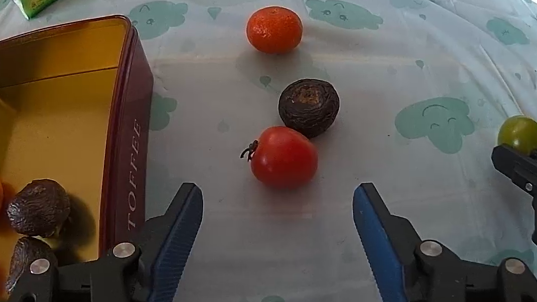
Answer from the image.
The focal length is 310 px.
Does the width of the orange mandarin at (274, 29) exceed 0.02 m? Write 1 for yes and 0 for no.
1

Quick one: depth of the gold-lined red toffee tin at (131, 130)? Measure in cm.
It's about 14.5 cm away.

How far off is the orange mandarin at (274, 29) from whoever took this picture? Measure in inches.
I'd say 7.8 in.

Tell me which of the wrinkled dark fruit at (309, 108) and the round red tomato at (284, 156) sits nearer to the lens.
Closer: the round red tomato

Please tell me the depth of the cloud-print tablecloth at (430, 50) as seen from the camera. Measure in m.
Its depth is about 0.235 m.

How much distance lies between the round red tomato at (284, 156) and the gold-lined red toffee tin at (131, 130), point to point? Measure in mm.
79 mm

